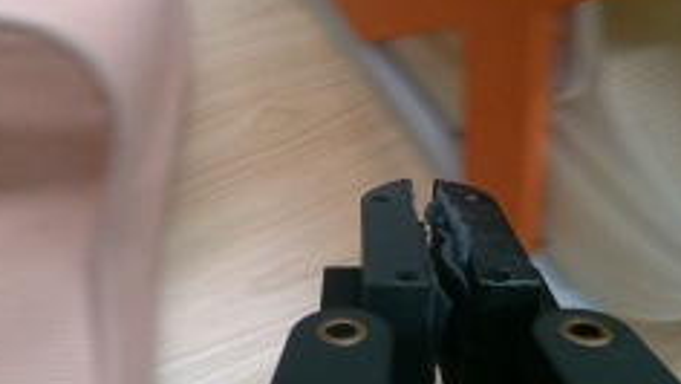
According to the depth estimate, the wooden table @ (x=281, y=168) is 23 cm from the camera.
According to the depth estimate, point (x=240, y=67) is 25 cm from the camera.
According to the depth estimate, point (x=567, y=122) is 20 cm from the camera.
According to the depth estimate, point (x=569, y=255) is 22 cm from the camera.
